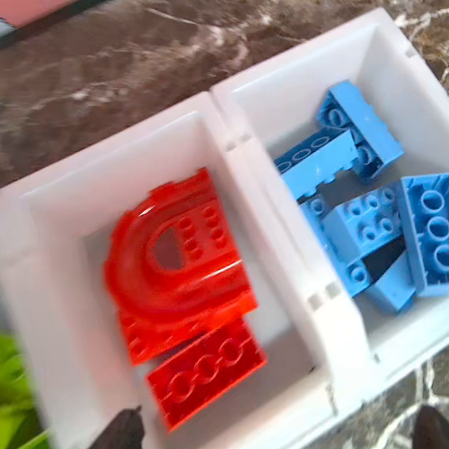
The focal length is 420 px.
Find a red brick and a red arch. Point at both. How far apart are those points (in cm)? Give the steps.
Red brick: pixel (206, 374), depth ≈ 23.7 cm
Red arch: pixel (173, 253), depth ≈ 25.5 cm
Gap across the image ≈ 6.6 cm
Depth gap = 25.5 - 23.7 = 1.8 cm
Straight-line distance = sqrt(gap across the image^2 + depth gap^2) = sqrt(6.6^2 + 1.8^2) = 6.8 cm
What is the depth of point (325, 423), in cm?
22.3
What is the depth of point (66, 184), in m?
0.217
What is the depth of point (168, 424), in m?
0.223
